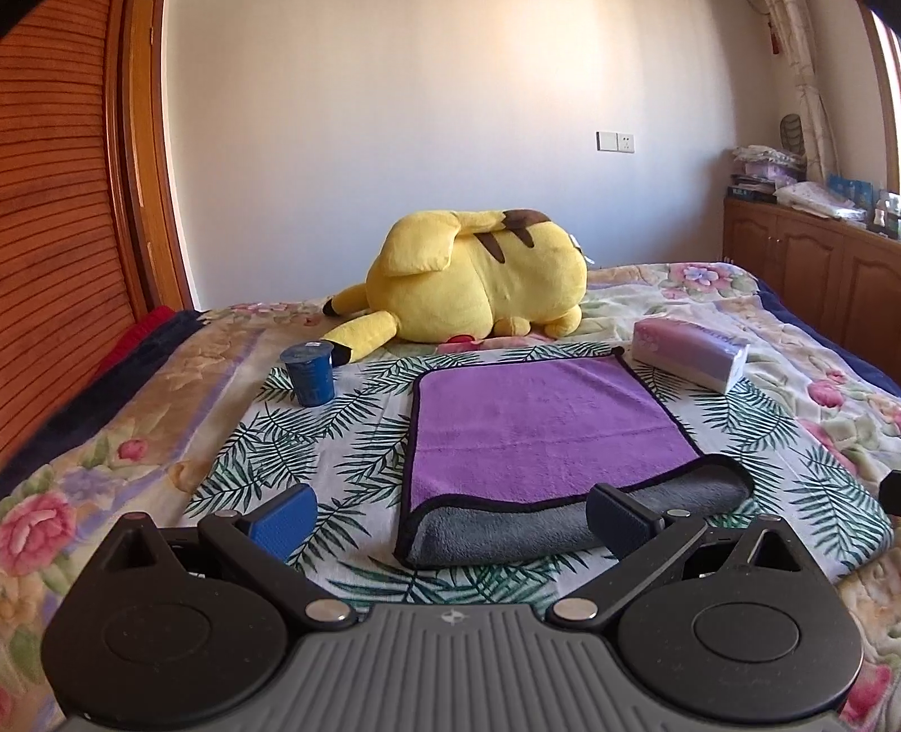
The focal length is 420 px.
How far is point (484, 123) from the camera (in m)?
1.411
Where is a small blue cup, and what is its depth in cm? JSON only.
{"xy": [308, 362], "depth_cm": 47.4}
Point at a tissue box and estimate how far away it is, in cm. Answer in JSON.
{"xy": [705, 357], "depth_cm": 46.7}
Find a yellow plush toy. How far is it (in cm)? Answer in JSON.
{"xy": [445, 275], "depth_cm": 65.6}
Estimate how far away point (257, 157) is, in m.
1.405
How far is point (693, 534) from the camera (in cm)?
8.0
